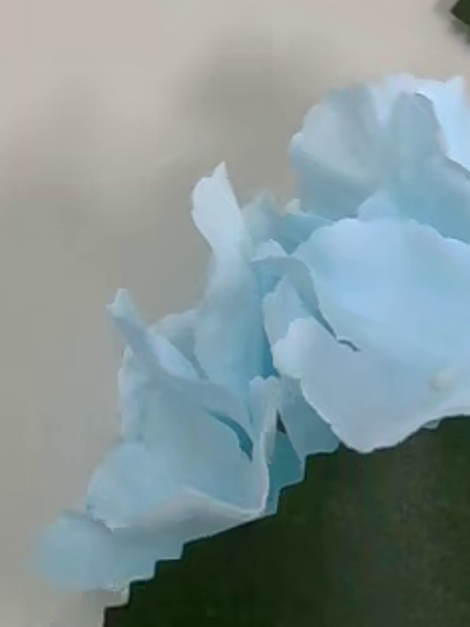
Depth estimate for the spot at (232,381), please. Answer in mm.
About 108 millimetres.
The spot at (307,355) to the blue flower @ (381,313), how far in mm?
About 13 millimetres.
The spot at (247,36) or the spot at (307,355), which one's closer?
The spot at (307,355).
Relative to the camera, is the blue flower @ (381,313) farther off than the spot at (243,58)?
Nope.
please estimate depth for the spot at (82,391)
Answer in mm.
About 164 millimetres.
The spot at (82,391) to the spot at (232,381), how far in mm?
About 64 millimetres.
